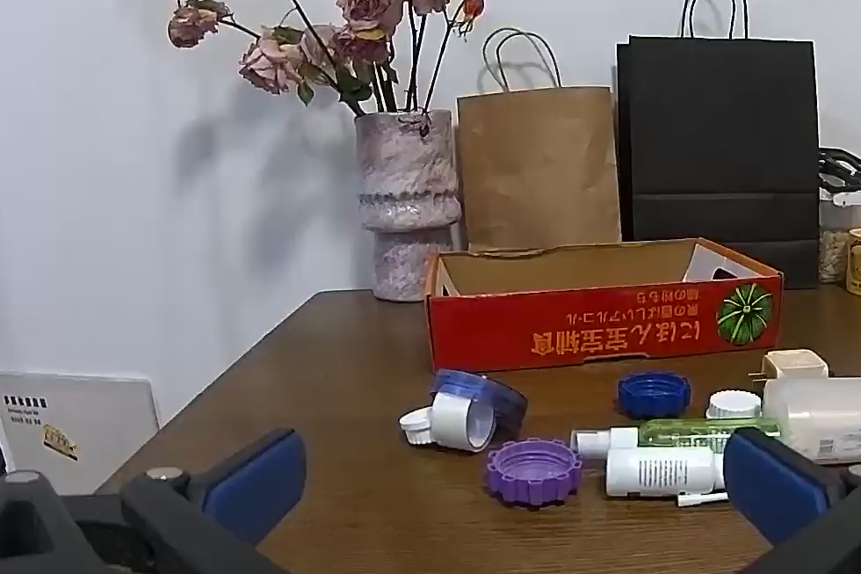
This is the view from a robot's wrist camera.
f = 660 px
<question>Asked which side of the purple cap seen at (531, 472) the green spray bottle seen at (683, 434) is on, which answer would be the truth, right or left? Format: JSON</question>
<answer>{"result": "right"}</answer>
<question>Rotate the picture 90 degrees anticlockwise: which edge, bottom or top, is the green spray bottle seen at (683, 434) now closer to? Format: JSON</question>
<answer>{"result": "top"}</answer>
